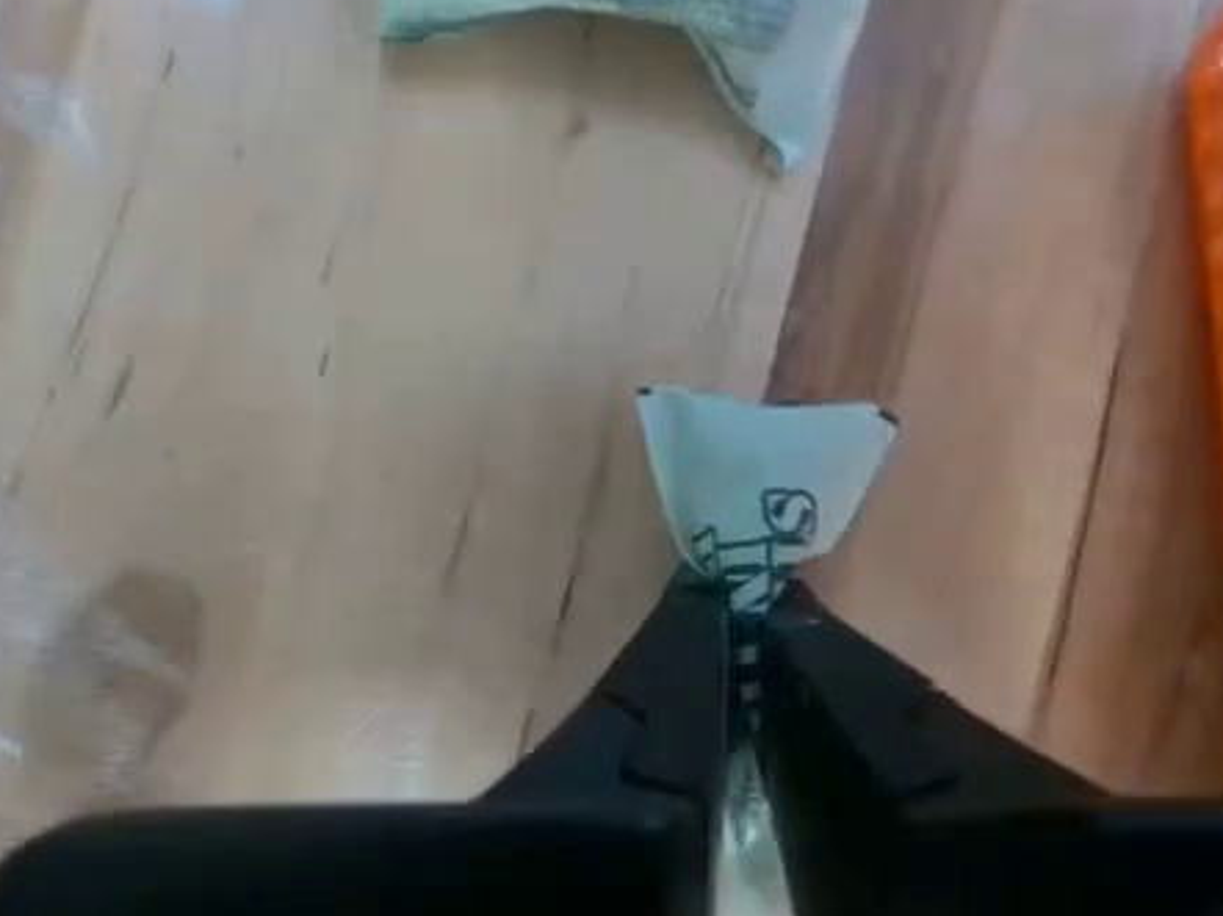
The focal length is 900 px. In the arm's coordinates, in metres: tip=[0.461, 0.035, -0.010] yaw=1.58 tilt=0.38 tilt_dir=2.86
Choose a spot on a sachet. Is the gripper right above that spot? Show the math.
Sachet: at (740, 571)
Where the gripper would land: (738, 610)
Gap right in the picture ≈ -0.002 m
Gap up in the picture ≈ 0.006 m
Picture right, in the arm's axes = (cos(yaw), sin(yaw)) = (cos(1.58), sin(1.58)) = (-0.009, 1.000)
Picture up, in the arm's axes = (-sin(yaw), cos(yaw)) = (-1.000, -0.009)
Move = gap right × picture right + gap up × picture up = -0.002 × (-0.009, 1.000) + 0.006 × (-1.000, -0.009) = (-0.006, -0.002) m
Goal = tip + move = (0.461, 0.035) + (-0.006, -0.002) = (0.455, 0.033) m
Length of the move = √((-0.006)² + (-0.002)²) = 0.006 m
Lined up (within 0.02 m)? 0.006 < 0.02, so yes
